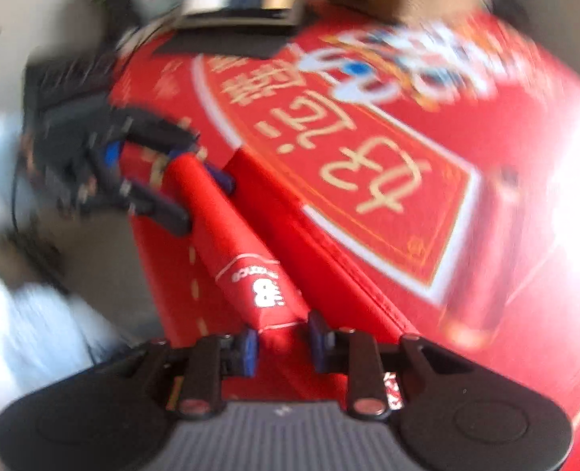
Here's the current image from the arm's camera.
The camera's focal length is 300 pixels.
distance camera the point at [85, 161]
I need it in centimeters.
Roughly 16.7 cm from the viewpoint.

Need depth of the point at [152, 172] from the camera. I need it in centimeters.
It's roughly 26.3 cm from the lens.

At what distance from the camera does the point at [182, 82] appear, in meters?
It's 0.336 m away.

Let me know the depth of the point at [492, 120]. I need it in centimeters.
Its depth is about 25.9 cm.

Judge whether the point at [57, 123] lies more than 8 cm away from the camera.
yep

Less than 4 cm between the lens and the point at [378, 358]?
nope

